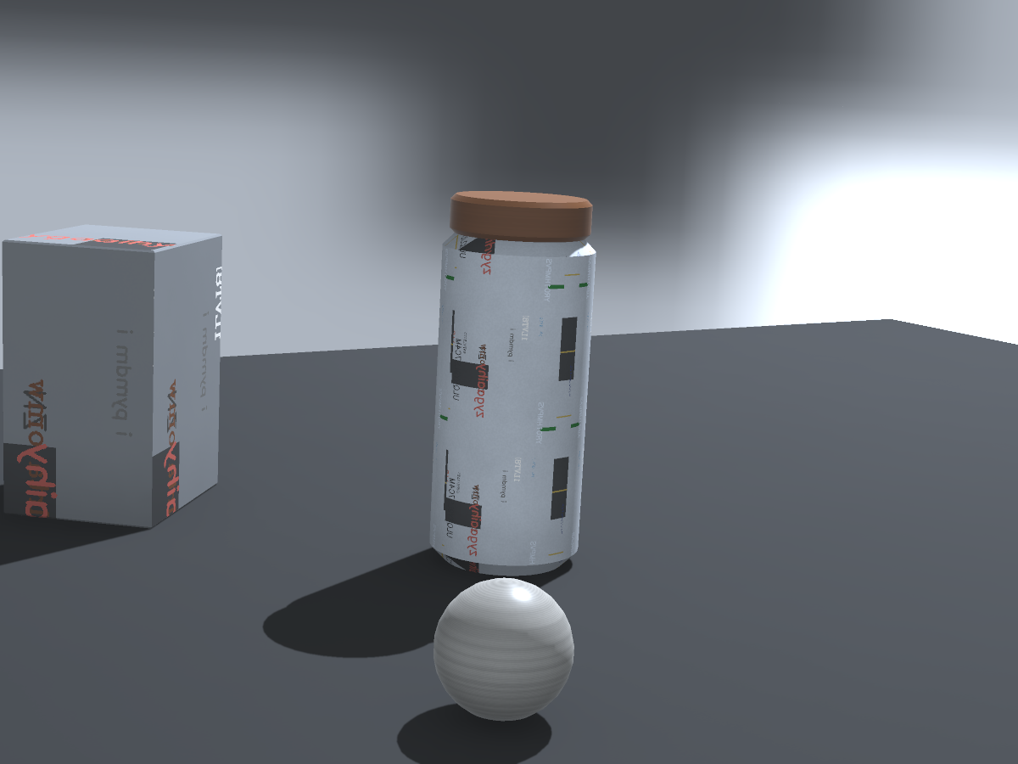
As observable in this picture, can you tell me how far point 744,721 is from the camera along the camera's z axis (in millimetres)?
505

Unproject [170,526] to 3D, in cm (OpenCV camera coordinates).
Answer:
(-14.2, 6.1, 68.1)

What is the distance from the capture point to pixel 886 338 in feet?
4.312

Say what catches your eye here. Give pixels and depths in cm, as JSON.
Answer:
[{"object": "box", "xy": [110, 373], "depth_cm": 66.7}, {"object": "ball", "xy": [503, 649], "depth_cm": 47.3}]

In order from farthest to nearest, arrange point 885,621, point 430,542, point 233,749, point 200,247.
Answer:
point 200,247 > point 430,542 > point 885,621 > point 233,749

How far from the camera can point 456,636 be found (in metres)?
0.480

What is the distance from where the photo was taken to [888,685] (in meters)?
0.542

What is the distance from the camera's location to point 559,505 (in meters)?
0.635

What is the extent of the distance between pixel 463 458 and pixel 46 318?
0.185 m

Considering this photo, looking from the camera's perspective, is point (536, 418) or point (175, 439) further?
point (175, 439)

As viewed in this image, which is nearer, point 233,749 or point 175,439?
point 233,749

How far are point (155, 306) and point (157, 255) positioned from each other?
0.067ft

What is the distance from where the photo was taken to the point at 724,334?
4.224 feet

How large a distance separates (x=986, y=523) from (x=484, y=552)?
0.262m

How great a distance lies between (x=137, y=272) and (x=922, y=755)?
359 millimetres

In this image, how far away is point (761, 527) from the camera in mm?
728

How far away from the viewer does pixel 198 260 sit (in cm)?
70.5

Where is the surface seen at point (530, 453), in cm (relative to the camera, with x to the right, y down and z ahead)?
(0.8, 2.7, 62.4)
